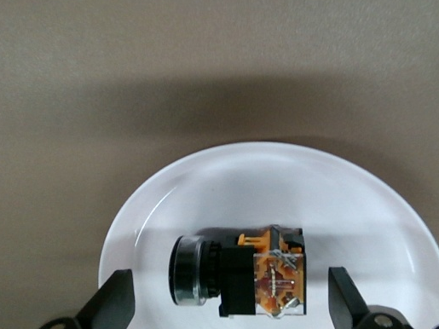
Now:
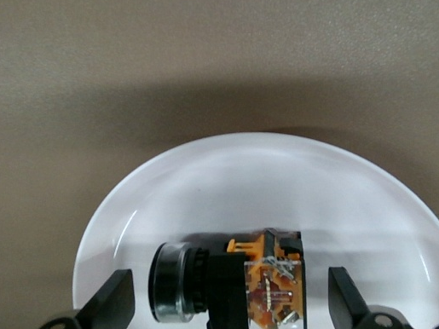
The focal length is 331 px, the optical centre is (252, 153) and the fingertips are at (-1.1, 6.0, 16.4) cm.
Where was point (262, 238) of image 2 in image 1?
[268, 233]
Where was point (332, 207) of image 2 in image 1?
[329, 206]
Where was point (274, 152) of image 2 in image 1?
[278, 157]
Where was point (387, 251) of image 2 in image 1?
[378, 246]
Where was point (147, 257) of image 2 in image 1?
[166, 248]
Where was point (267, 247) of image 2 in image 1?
[273, 241]
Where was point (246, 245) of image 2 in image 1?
[254, 239]
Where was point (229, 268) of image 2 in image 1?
[239, 259]
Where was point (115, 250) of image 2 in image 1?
[136, 241]
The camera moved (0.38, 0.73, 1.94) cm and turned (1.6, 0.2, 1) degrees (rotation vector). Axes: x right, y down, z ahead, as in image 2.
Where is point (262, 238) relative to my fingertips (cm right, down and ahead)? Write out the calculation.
Same point in image 1: (268, 233)
Lens distortion: small
With the camera's turn undone = (268, 233) rotated by (-1.6, -0.2, -1) degrees = (268, 243)
Disparity in x = 268 - 262 = 6 px, too small to triangulate
Depth by eye ≈ 15.4 cm
Right of the camera = (x - centre x) × depth / focal length = (262 - 252) × 15.4 / 331 = 0.5 cm
Down from the camera = (y - centre y) × depth / focal length = (238 - 153) × 15.4 / 331 = 4.0 cm
Offset = (right, down, depth) - fingertips = (0.5, 4.0, 15.4) - (-1.1, 6.0, 16.4) = (1.6, -2.0, -1.0) cm
Is that point where the fingertips would close? no
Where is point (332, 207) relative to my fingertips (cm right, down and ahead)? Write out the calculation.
Same point in image 1: (329, 206)
Lens distortion: small
With the camera's turn undone = (329, 206) rotated by (-1.6, -0.2, -1) degrees = (329, 214)
Disparity in y = 214 - 207 = 7 px, too small to triangulate
Depth by eye ≈ 15.0 cm
Right of the camera = (x - centre x) × depth / focal length = (332 - 252) × 15.0 / 331 = 3.6 cm
Down from the camera = (y - centre y) × depth / focal length = (207 - 153) × 15.0 / 331 = 2.4 cm
Offset = (right, down, depth) - fingertips = (3.6, 2.4, 15.0) - (-1.1, 6.0, 16.4) = (4.7, -3.6, -1.4) cm
Is that point where the fingertips would close? no
